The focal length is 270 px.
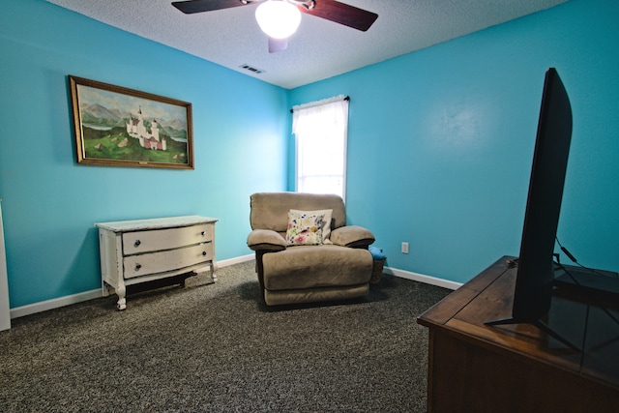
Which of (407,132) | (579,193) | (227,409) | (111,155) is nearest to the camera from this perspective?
(227,409)

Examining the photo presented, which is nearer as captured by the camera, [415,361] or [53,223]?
[415,361]

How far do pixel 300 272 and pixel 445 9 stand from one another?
2.34 m

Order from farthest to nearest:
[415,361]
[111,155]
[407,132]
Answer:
[407,132] → [111,155] → [415,361]

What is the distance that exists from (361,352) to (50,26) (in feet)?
10.8

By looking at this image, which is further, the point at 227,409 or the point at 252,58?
the point at 252,58

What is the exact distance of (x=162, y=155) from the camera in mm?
2816

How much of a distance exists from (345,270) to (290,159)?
233cm

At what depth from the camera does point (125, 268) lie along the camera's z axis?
220 centimetres

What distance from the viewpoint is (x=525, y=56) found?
7.38 feet

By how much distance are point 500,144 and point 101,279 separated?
3.75 meters

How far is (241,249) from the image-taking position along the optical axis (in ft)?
11.8

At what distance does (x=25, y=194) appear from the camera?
2088mm

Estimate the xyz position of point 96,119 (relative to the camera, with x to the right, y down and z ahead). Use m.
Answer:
(-1.85, -0.75, 2.38)

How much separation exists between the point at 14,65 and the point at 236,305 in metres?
2.44

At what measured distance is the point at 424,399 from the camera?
51.2 inches

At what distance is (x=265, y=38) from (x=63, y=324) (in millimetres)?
2865

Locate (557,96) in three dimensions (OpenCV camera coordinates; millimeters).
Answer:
(630, -280, 696)

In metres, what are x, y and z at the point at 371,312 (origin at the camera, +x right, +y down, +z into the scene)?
(0.50, 0.85, 2.19)

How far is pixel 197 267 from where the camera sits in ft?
8.73

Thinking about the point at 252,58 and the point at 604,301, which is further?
the point at 252,58

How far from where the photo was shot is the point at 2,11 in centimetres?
195

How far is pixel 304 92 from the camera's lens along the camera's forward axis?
3865 mm
